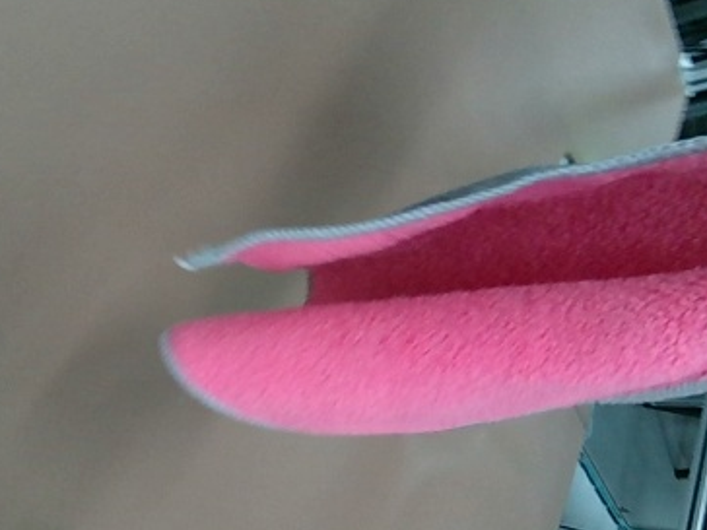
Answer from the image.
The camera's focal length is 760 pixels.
<question>How far into the scene is the point at (300, 61), counting from the camera?</question>
<answer>Roughly 65.3 cm</answer>
<question>For this photo, is the point at (478, 451) or the towel @ (548, 334) closer to the camera?</question>
<answer>The towel @ (548, 334)</answer>
<question>Could you work out the distance between the point at (480, 525) and the towel @ (548, 334)?</question>
<answer>Roughly 63.9 cm</answer>
